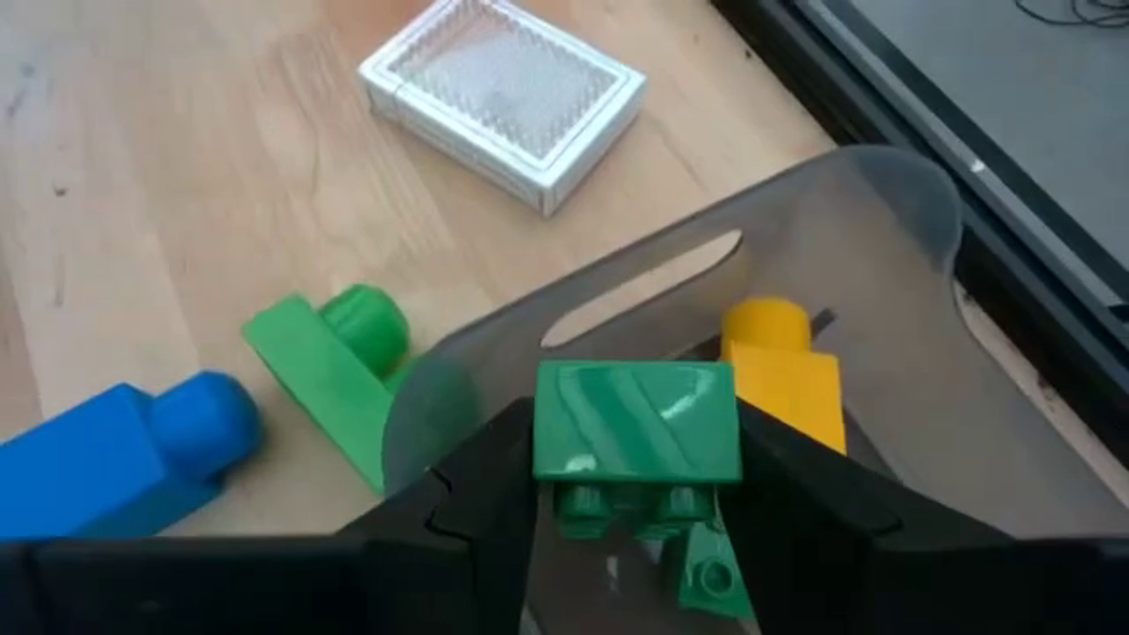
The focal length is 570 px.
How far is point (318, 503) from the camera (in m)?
0.172
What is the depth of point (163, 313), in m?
0.193
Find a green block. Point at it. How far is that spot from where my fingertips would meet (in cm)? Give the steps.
Where the fingertips would meet: at (622, 418), depth ≈ 10.9 cm
Green block: at (336, 346), depth ≈ 15.9 cm
Ahead = object depth - fingertip depth = 15.9 - 10.9 = 5.0 cm
Right of the fingertips ≈ -7.5 cm
Down from the fingertips ≈ -1.1 cm
Distance = √(ahead² + right² + down²) = √(5.0² + (-7.5)² + (-1.1)²) = 9.1 cm
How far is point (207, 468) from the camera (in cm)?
15.6
